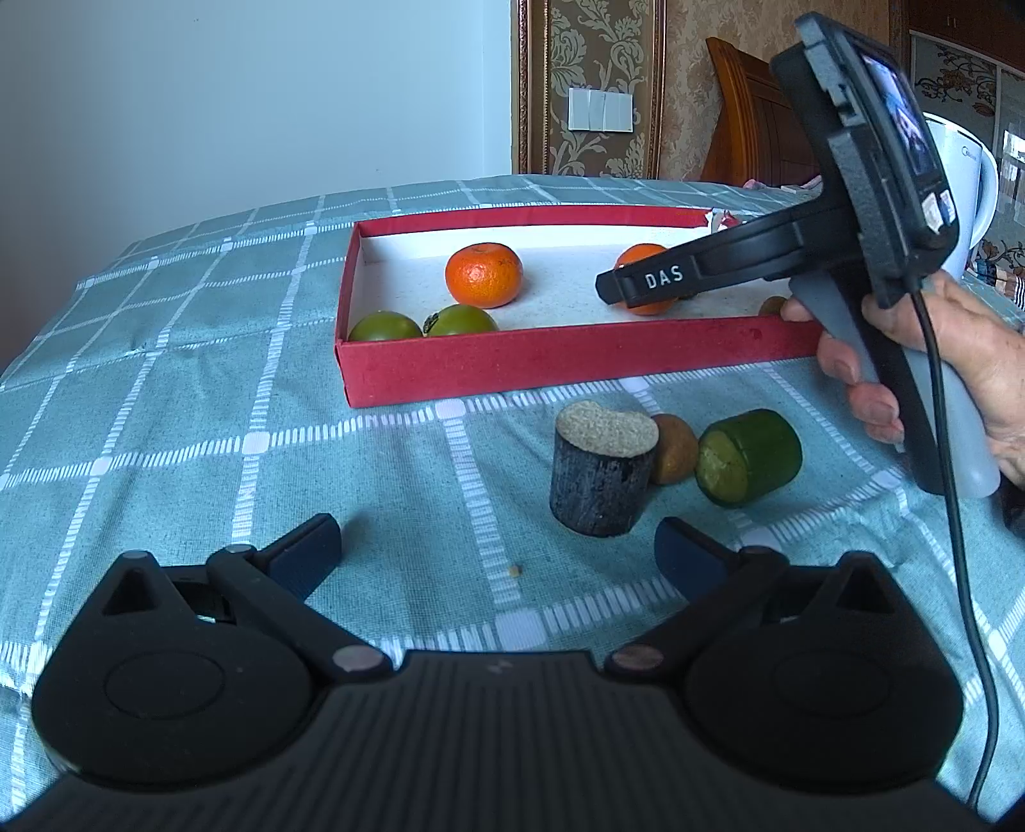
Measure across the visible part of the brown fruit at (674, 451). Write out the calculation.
Actual size ~ 2.5 cm
Edges: (673, 484), (676, 416)
Size in the image = sqrt((676 - 673)**2 + (484 - 416)**2) = 68 px
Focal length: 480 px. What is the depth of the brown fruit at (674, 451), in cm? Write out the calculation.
Depth = focal length * actual size / size in the image = 480 * 2.5 / 68 = 17.6 cm
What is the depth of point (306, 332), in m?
0.268
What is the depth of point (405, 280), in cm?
31.7
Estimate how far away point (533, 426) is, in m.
0.204
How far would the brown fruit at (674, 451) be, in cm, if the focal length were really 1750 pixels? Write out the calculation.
Depth = focal length * actual size / size in the image = 1750 * 2.5 / 68 = 64.3 cm
